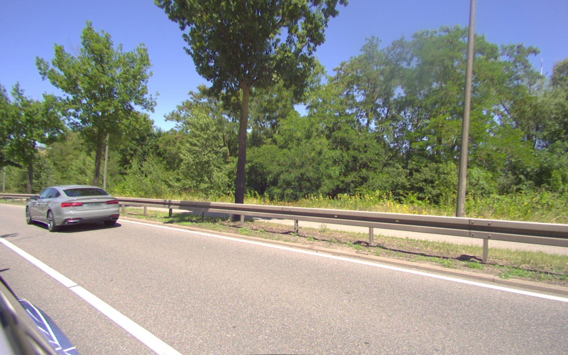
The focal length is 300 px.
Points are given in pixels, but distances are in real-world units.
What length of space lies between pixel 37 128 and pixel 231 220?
22.3 m

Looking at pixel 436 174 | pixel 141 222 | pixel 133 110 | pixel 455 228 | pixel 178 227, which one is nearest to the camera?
pixel 455 228

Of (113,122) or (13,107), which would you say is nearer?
(113,122)

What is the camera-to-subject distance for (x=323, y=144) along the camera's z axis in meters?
19.6

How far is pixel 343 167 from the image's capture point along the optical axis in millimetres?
19901

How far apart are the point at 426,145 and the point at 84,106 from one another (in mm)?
19694

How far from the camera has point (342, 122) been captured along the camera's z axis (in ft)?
66.2

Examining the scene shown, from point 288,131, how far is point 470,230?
704 inches

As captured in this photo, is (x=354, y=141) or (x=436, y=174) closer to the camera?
(x=436, y=174)

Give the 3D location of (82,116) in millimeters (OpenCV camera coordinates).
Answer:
(-11421, -3367, 17069)

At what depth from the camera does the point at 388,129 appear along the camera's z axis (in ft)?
64.0

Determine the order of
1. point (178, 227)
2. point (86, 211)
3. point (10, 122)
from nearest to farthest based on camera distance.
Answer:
point (86, 211)
point (178, 227)
point (10, 122)

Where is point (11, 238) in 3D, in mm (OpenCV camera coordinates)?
(-7278, 1629, 8004)

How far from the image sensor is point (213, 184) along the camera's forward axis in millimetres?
23014

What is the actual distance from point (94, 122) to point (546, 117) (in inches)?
1119

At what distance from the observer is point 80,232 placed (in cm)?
877

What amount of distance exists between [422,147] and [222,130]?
19473mm

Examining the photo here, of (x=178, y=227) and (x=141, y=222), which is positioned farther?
(x=141, y=222)

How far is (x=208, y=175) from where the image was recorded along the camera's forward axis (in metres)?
23.1

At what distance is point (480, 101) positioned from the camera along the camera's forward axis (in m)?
17.0

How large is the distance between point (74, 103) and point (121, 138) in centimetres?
454

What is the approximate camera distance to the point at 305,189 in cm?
1892

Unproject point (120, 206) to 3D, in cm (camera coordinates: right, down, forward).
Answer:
(-461, 86, 858)
